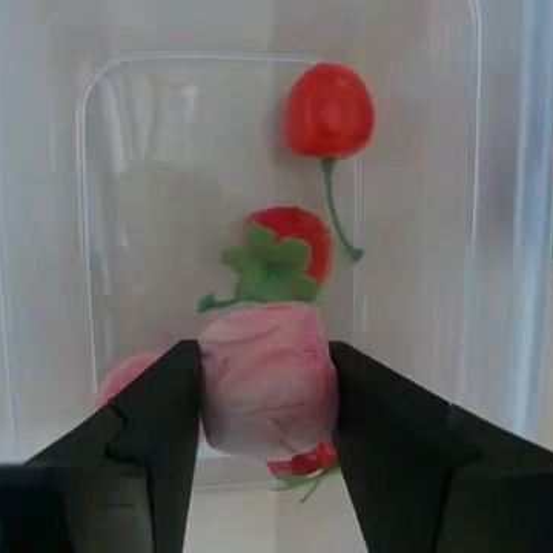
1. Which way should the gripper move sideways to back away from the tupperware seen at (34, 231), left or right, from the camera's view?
right
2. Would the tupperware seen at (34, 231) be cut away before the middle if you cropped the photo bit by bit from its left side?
yes
